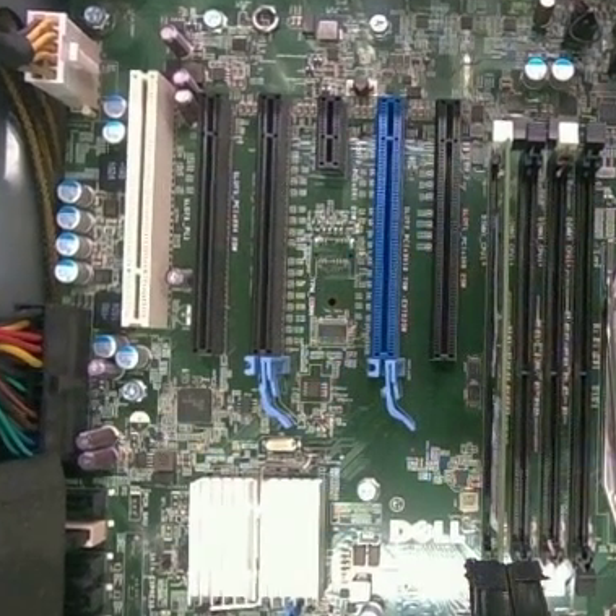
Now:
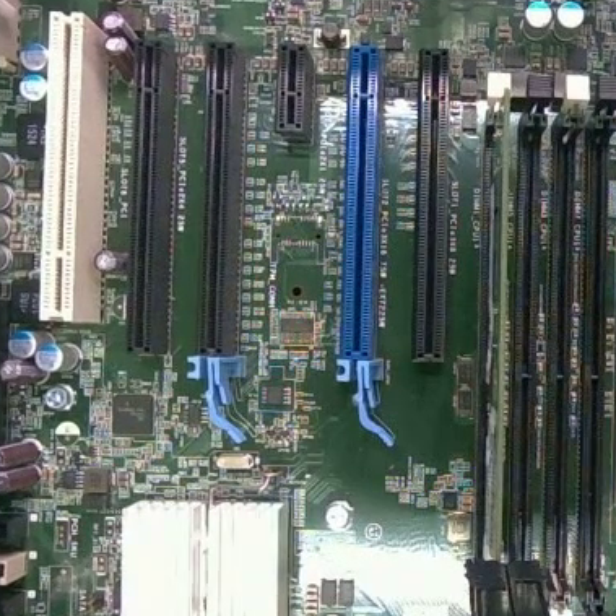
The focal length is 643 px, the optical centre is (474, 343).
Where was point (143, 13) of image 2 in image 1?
[203, 67]
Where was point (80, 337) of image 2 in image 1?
[150, 340]
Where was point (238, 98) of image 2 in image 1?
[283, 139]
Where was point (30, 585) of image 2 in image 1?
[108, 549]
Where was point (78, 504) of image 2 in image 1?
[149, 480]
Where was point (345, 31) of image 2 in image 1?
[373, 82]
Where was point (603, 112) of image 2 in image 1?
[590, 153]
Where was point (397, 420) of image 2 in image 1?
[417, 409]
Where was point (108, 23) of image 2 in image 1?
[177, 78]
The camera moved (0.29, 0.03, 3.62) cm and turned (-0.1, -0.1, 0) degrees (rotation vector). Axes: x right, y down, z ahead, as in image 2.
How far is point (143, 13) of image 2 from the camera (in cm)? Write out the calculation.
In image 1: (203, 67)
Lens distortion: small
With the camera's turn undone = (203, 67) rotated by (0.1, 0.1, 0) degrees = (204, 66)
Shift in x = 204 - 143 = 61 px
Pixels from centre = 204 - 474 = -270 px
Depth = (focal length × move right - pixels from centre × move ahead) / shift = (643 × 0.29 - (-270) × 3.62) / 61 = (186.47 - (-977.4)) / 61 = 1163.87 / 61 = 19.1 cm
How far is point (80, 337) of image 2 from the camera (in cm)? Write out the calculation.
In image 1: (150, 340)
Lens distortion: small
With the camera's turn undone = (150, 340) rotated by (0.1, 0.1, 0) degrees = (151, 339)
Shift in x = 151 - 80 = 71 px
Pixels from centre = 151 - 474 = -323 px
Depth = (focal length × move right - pixels from centre × move ahead) / shift = (643 × 0.29 - (-323) × 3.62) / 71 = (186.47 - (-1169.26)) / 71 = 1355.73 / 71 = 19.1 cm
